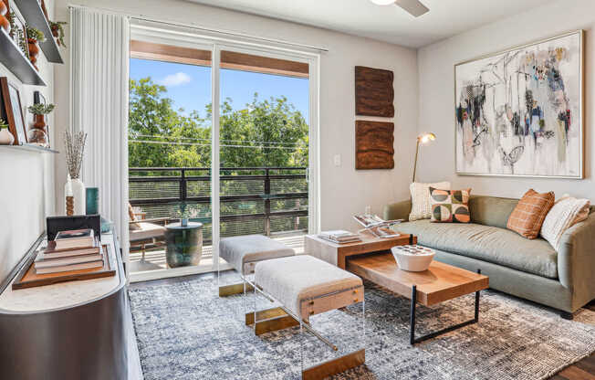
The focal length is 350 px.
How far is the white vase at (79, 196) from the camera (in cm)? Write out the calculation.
Endpoints: (77, 178), (80, 215)
Actual size ≈ 23.8 cm
Size in pixels = √((80 − 77)² + (215 − 178)²) = 37 px
Distance from the camera = focal length × actual size ÷ size in pixels = 350 × 23.8 ÷ 37 = 225.1 cm
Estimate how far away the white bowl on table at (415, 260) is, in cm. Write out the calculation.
Endpoints: (391, 253), (435, 253)
Actual size ≈ 29.5 cm
Size in pixels = 435 − 391 = 44 px
Distance from the camera = focal length × actual size ÷ size in pixels = 350 × 29.5 ÷ 44 = 234.7 cm
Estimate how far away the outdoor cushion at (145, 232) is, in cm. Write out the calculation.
Endpoints: (129, 233), (165, 229)
Actual size ≈ 35.1 cm
Size in pixels = √((165 − 129)² + (233 − 229)²) = 36 px
Distance from the camera = focal length × actual size ÷ size in pixels = 350 × 35.1 ÷ 36 = 341.2 cm
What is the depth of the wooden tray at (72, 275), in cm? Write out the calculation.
Endpoints: (12, 286), (109, 260)
Actual size ≈ 35.5 cm
Size in pixels = √((109 − 12)² + (286 − 260)²) = 100 px
Distance from the camera = focal length × actual size ÷ size in pixels = 350 × 35.5 ÷ 100 = 124.2 cm
